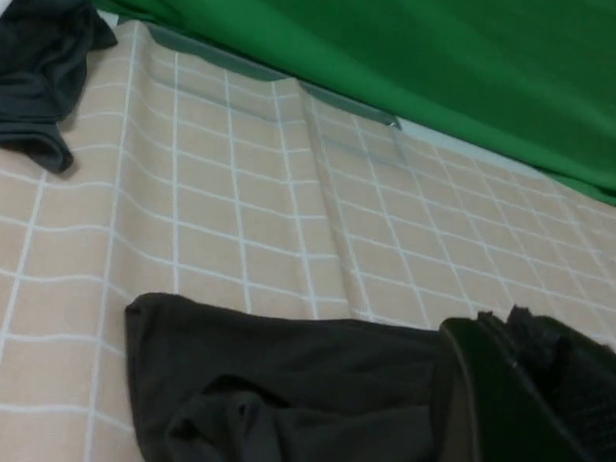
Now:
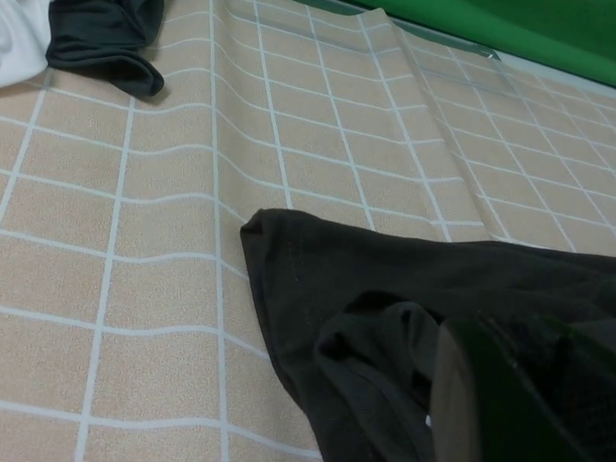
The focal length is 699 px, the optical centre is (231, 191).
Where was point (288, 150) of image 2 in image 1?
[184, 225]
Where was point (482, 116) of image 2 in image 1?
[371, 188]
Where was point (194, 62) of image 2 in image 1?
[107, 135]
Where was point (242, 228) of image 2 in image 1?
[127, 308]
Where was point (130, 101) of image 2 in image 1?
[42, 174]
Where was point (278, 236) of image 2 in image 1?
[154, 319]
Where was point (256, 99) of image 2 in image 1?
[162, 171]
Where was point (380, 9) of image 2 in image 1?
[293, 78]
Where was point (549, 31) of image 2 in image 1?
[444, 106]
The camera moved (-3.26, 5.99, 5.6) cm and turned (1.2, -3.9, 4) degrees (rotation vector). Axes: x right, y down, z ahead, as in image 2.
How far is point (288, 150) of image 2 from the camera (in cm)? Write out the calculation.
Match in image 1: (184, 225)
Lens distortion: small
With the camera's turn undone = (184, 225) rotated by (-1.2, 3.9, -4) degrees = (235, 241)
Shift in y = 241 − 150 = 91 px
Pixels from centre = 241 − 191 = 50 px
Depth = (focal length × move down − pixels from centre × move ahead) ÷ shift = (699 × 5.99 − 50 × 5.6) ÷ 91 = (4187.01 − 280) ÷ 91 = 3907.01 ÷ 91 = 42.9 cm
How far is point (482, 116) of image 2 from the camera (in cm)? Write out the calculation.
Match in image 1: (371, 188)
Lens distortion: small
With the camera's turn undone = (371, 188) rotated by (-1.2, 3.9, -4) degrees = (421, 191)
Shift in y = 191 − 116 = 75 px
Pixels from centre = 191 − 191 = 0 px
Depth = (focal length × move down − pixels from centre × move ahead) ÷ shift = (699 × 5.99 − 0 × 5.6) ÷ 75 = (4187.01 − 0) ÷ 75 = 4187.01 ÷ 75 = 55.8 cm
